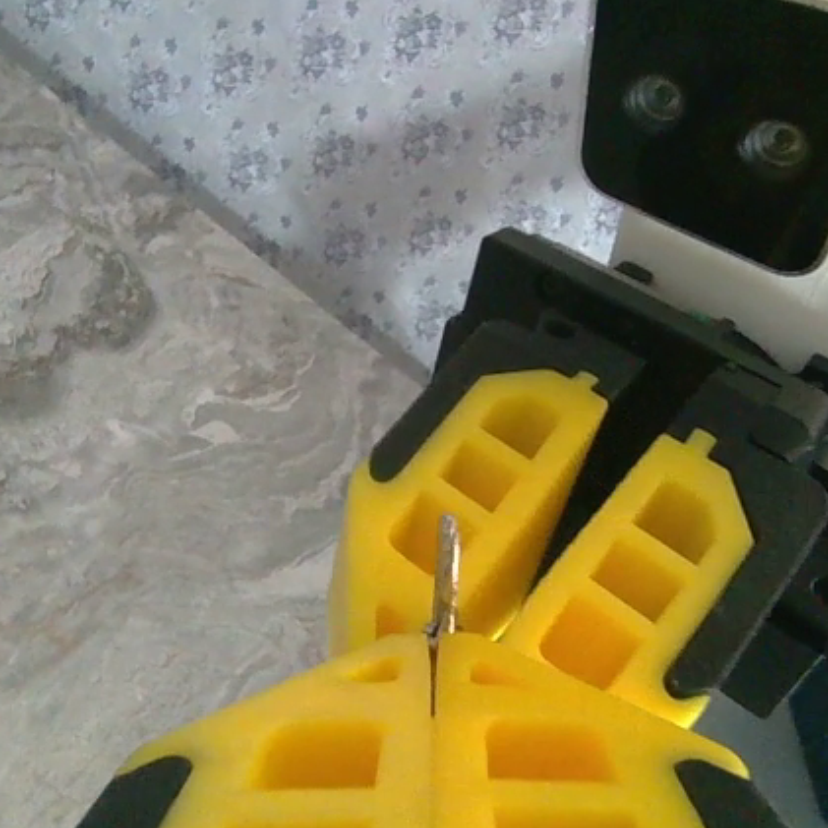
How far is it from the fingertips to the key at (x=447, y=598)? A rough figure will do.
0.01 meters.
